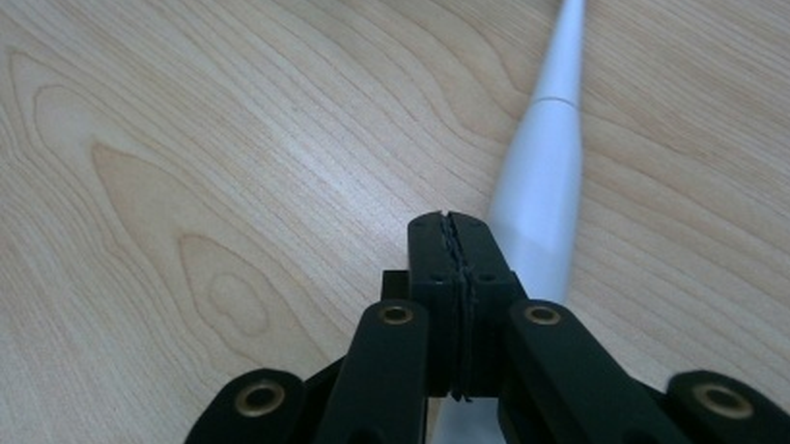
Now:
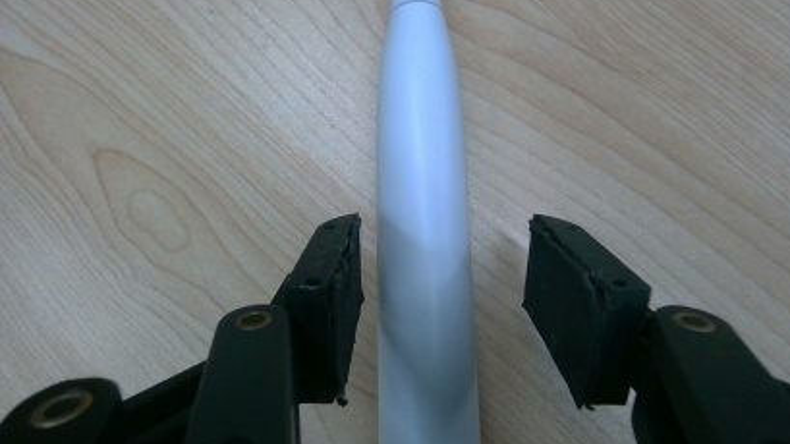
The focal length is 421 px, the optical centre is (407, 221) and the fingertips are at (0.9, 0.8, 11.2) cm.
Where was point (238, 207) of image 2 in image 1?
[319, 290]
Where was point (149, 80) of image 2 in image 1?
[235, 170]
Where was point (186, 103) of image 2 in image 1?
[269, 190]
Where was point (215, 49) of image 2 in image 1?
[298, 141]
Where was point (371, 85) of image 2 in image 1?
[448, 172]
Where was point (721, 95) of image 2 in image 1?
out of view
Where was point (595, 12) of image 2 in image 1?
[652, 102]
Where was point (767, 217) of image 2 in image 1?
out of view
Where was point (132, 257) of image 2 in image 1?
[210, 342]
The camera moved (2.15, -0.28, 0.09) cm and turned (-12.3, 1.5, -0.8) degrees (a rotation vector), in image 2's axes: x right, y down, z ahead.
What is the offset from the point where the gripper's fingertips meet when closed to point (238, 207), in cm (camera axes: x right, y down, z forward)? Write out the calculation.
Match in image 1: (319, 290)
Lens distortion: small
Without the rotation = (319, 290) rotated by (12.3, -1.5, 0.8) degrees = (308, 198)
Disparity in x = 308 - 238 = 70 px
Pixels from centre = 308 - 407 = -99 px
Depth = (focal length * move right - pixels from centre * move ahead) / disparity = (421 * 2.15 - (-99) * 0.09) / 70 = (905.15 - (-8.91)) / 70 = 914.06 / 70 = 13.1 cm
Right of the camera = (x - centre x) * depth / focal length = (238 - 407) * 13.1 / 421 = -5.3 cm
Down from the camera = (y - centre y) * depth / focal length = (207 - 221) * 13.1 / 421 = -0.4 cm
Offset = (right, down, depth) - fingertips = (-5.3, -0.4, 13.1) - (0.9, 0.8, 11.2) = (-6.2, -1.2, 1.9) cm
Between the fingers? no
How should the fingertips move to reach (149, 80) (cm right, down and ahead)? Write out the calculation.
Match in image 1: (235, 170)
Lens distortion: small
Without the rotation = (235, 170) rotated by (12.3, -1.5, 0.8) degrees = (214, 70)
Disparity in x = 214 - 149 = 65 px
Pixels from centre = 214 - 407 = -193 px
Depth = (focal length * move right - pixels from centre * move ahead) / disparity = (421 * 2.15 - (-193) * 0.09) / 65 = (905.15 - (-17.37)) / 65 = 922.52 / 65 = 14.2 cm
Right of the camera = (x - centre x) * depth / focal length = (149 - 407) * 14.2 / 421 = -8.7 cm
Down from the camera = (y - centre y) * depth / focal length = (80 - 221) * 14.2 / 421 = -4.8 cm
Offset = (right, down, depth) - fingertips = (-8.7, -4.8, 14.2) - (0.9, 0.8, 11.2) = (-9.6, -5.6, 3.0) cm
Between the fingers? no
